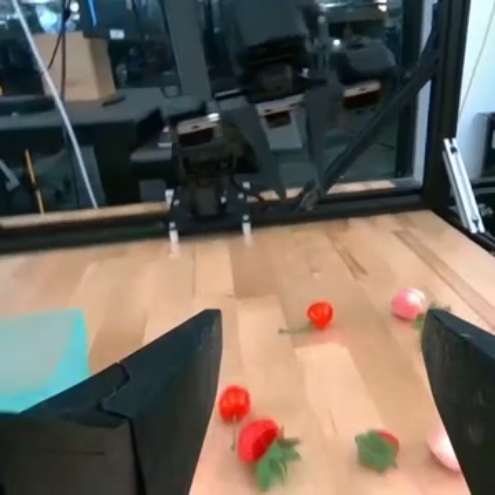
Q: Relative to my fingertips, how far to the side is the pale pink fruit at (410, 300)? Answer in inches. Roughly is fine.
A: From here, 4 inches to the right.
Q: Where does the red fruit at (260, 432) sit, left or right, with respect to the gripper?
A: My answer: left.
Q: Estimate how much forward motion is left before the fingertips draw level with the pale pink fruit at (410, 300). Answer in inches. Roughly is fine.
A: I'd say 12 inches.
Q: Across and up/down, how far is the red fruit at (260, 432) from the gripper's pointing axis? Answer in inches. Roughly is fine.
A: Go 1 inch to the left and 6 inches down.
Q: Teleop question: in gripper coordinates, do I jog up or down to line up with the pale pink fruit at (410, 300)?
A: Shift down.
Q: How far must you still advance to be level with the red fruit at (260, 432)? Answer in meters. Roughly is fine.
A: The red fruit at (260, 432): 0.13 meters.
